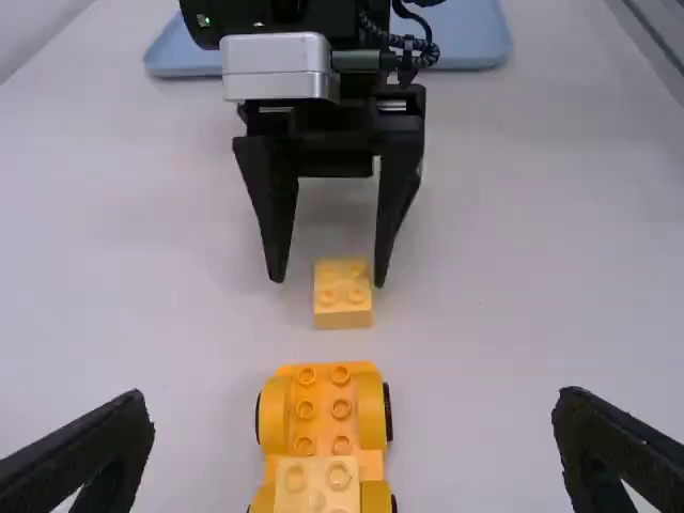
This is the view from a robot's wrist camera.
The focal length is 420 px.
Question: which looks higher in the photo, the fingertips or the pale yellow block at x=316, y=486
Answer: The fingertips.

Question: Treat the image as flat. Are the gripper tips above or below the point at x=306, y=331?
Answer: Below.

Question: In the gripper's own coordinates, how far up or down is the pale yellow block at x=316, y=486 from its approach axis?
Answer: Down: 7.3 cm.

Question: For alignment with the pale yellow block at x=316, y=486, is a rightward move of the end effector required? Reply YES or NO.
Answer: NO.

